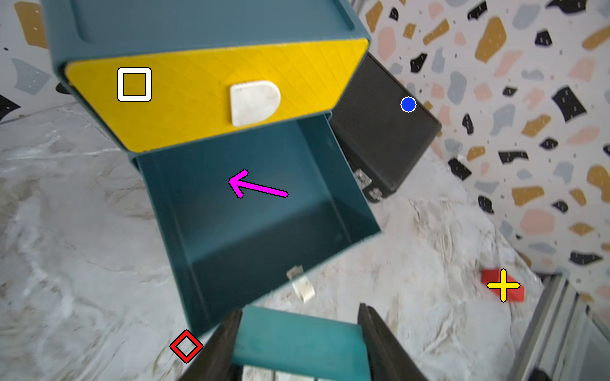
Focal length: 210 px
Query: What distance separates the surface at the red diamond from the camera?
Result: roughly 0.248m
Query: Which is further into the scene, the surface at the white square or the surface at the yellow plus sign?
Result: the surface at the yellow plus sign
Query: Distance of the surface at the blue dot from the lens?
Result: roughly 0.400m
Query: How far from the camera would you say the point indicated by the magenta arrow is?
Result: roughly 0.240m
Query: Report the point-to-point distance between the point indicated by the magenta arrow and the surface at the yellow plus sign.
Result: roughly 0.472m
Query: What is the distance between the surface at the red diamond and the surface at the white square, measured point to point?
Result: roughly 0.260m
